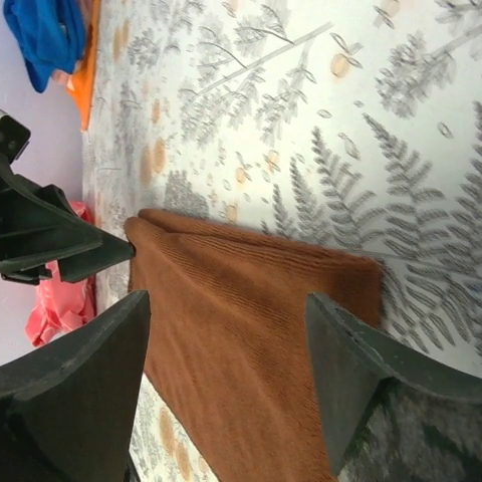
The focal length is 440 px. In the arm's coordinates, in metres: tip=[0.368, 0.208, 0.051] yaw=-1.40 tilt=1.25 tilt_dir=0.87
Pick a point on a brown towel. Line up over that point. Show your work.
Brown towel: at (229, 278)
Going straight down, the gripper lands at: (342, 286)
Offset right in the picture ≈ -0.074 m
Offset up in the picture ≈ -0.006 m
Picture right, in the arm's axes = (cos(yaw), sin(yaw)) = (cos(-1.40), sin(-1.40)) = (0.170, -0.985)
Picture up, in the arm's axes = (-sin(yaw), cos(yaw)) = (0.985, 0.170)
Move = offset right × picture right + offset up × picture up = -0.074 × (0.170, -0.985) + (-0.006) × (0.985, 0.170) = (-0.018, 0.072) m
Target = tip + move = (0.368, 0.208) + (-0.018, 0.072) = (0.350, 0.280) m
Distance to move = √((-0.018)² + 0.072²) = 0.074 m
Lined up already (within 0.02 m)? 0.074 ≥ 0.02, so no
